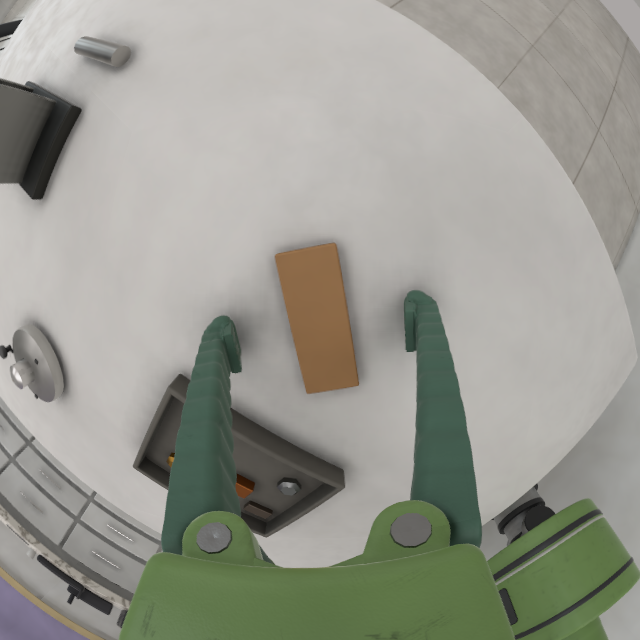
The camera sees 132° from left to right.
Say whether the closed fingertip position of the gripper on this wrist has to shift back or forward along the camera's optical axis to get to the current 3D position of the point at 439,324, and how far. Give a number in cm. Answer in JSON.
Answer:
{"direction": "back", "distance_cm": 7.3}

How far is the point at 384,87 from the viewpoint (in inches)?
6.90

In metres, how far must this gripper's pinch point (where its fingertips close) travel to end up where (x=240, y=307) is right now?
0.07

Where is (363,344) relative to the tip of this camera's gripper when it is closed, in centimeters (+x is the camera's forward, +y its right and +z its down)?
(1.6, 3.9, 1.8)

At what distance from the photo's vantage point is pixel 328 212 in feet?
0.70

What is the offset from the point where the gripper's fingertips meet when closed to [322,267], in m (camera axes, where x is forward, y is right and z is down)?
(-0.018, 0.002, -0.045)

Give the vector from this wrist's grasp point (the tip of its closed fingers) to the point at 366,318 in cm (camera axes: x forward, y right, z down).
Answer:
(0.8, 4.1, -0.5)

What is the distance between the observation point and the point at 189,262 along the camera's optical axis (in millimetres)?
225

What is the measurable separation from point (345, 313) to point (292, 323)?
0.04 metres

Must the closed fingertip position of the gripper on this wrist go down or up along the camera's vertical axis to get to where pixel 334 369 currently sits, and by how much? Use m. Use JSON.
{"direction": "down", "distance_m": 0.040}

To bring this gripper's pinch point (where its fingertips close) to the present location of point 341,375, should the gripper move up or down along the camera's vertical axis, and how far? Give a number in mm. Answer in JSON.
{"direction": "down", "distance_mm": 46}

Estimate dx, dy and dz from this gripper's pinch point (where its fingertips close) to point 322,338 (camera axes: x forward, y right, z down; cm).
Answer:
(0.1, 0.2, 1.2)

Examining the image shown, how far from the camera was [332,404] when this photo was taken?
0.887ft

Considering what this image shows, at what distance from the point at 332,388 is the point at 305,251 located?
12.5cm

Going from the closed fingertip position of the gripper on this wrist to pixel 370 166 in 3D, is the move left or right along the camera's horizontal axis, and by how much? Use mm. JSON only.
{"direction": "right", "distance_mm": 41}

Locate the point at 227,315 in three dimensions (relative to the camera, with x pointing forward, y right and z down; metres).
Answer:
(0.241, -0.083, -0.004)

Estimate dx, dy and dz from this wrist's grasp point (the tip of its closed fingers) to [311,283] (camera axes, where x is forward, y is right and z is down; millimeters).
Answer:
(-14, -7, -33)

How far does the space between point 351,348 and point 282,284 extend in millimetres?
80

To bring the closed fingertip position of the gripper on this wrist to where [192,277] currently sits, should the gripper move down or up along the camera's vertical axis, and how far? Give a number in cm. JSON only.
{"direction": "up", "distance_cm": 4.2}

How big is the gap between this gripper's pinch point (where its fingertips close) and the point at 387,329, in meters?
0.06
